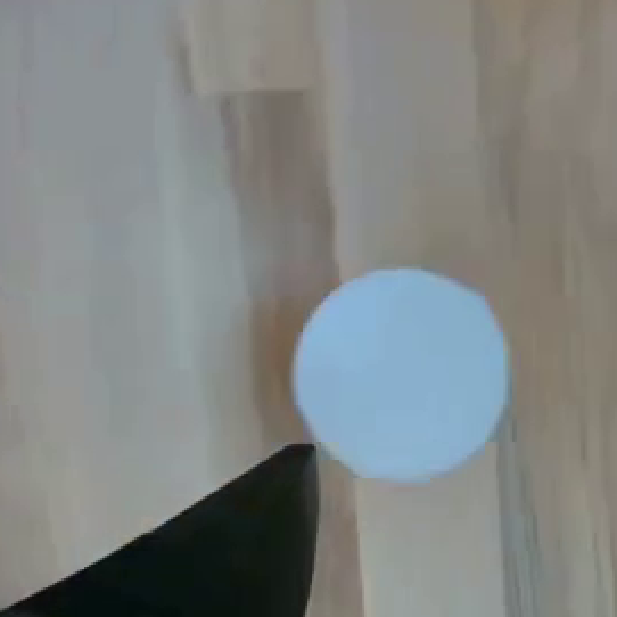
**Question:** Tell me how wide the white cap at 399,379 is.
A. 153 mm
B. 82 mm
C. 44 mm
**Answer:** C.

**Question:** Work out how far the white cap at 399,379 is from the camera's viewpoint.
A. 315 mm
B. 153 mm
**Answer:** B.

